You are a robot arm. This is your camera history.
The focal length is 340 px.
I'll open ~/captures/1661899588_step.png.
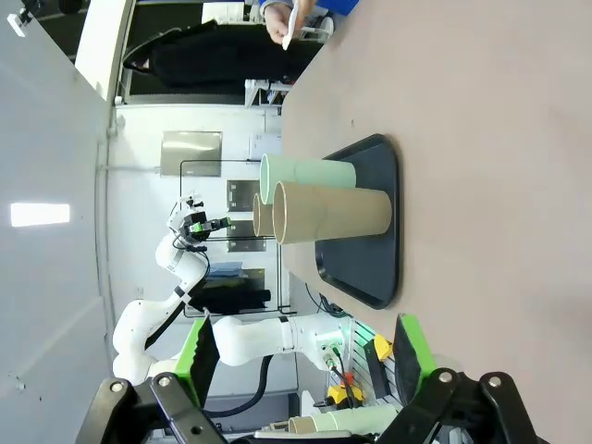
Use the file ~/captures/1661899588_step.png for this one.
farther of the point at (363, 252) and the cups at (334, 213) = The point at (363, 252)
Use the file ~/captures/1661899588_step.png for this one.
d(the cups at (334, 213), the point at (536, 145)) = 0.26 m
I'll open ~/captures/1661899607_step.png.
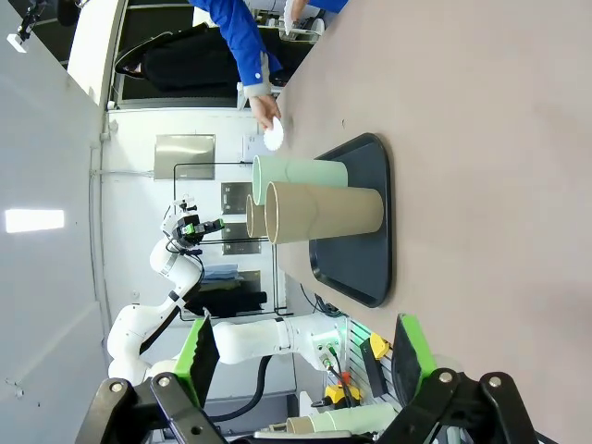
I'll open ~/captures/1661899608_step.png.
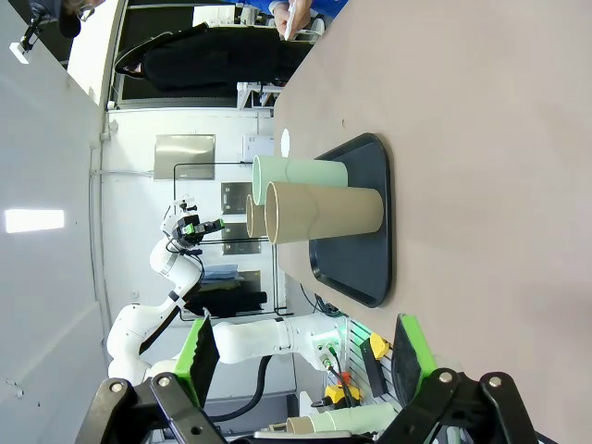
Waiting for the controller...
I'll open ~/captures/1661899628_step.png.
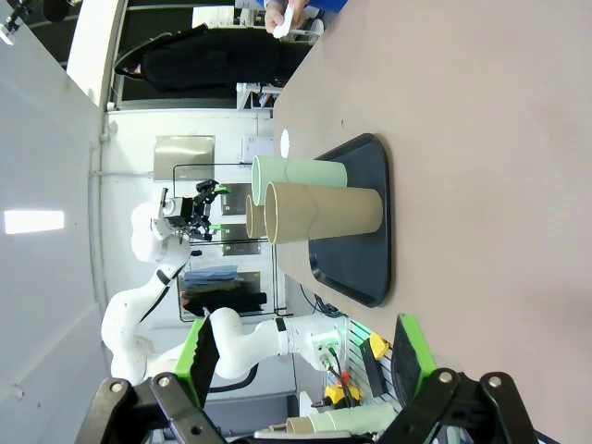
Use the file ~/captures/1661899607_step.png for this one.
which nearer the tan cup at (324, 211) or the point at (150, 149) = The tan cup at (324, 211)
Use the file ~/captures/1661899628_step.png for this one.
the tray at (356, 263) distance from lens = 0.55 m
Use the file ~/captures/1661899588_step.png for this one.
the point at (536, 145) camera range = 0.23 m
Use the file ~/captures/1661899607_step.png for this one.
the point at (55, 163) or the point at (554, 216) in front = The point at (554, 216)
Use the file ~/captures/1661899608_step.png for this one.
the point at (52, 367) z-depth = 2.18 m
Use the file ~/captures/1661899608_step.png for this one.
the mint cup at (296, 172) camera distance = 0.54 m
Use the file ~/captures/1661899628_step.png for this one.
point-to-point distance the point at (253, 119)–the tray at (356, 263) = 4.21 m
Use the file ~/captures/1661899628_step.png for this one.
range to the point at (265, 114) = 4.42 m
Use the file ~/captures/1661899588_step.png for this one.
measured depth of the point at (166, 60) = 2.03 m
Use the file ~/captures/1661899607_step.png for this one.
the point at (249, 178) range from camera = 4.34 m
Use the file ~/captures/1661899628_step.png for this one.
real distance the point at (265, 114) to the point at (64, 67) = 2.88 m
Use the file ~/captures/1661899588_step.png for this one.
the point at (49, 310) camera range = 2.26 m
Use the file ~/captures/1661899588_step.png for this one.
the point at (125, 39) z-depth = 3.57 m
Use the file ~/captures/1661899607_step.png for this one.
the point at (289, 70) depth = 2.37 m
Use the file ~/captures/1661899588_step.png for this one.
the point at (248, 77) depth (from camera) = 2.36 m
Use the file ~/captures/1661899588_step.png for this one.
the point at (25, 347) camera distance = 1.77 m
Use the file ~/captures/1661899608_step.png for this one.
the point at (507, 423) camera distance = 0.07 m
